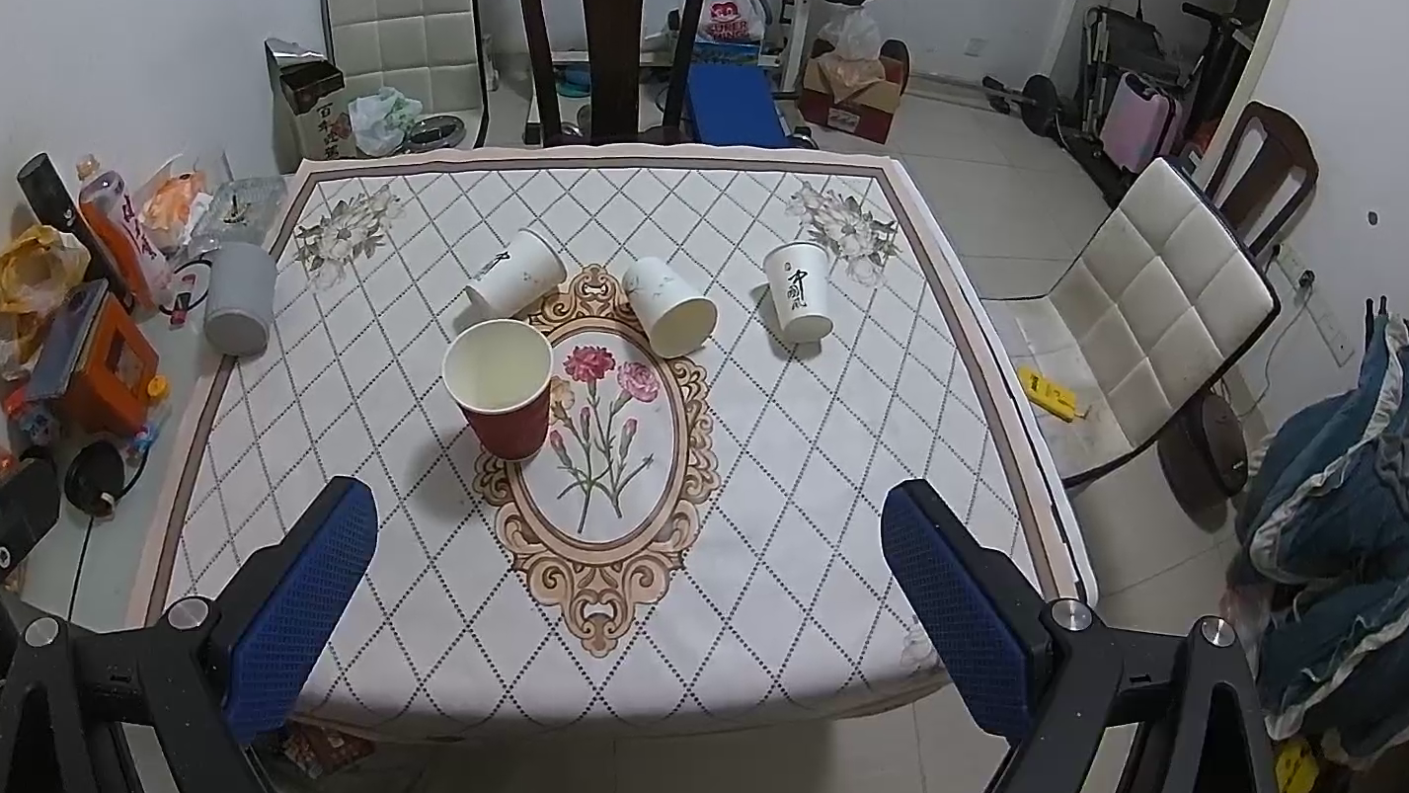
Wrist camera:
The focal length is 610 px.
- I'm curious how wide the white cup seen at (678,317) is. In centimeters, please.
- roughly 6.2 centimeters
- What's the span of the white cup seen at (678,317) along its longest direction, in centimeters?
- roughly 10.4 centimeters
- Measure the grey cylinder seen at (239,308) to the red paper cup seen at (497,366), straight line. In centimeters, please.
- roughly 31.7 centimeters
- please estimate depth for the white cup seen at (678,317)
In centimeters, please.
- roughly 58.0 centimeters
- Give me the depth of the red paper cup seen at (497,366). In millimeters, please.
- roughly 480 millimeters
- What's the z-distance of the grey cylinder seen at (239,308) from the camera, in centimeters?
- roughly 55.1 centimeters
